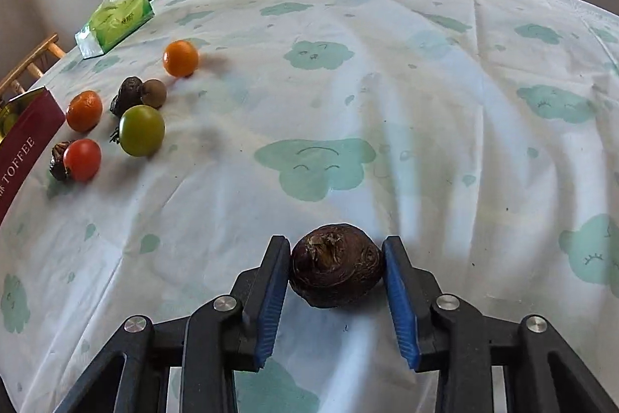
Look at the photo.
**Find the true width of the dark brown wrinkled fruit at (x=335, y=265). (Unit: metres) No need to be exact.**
I'd estimate 0.03 m.

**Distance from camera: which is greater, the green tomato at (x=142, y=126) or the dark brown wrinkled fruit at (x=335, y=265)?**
Farther: the green tomato

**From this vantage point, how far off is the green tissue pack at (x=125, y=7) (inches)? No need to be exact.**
Somewhere near 15 in.

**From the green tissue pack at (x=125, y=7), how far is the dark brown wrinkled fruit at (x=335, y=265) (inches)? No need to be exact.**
That's roughly 22 in.

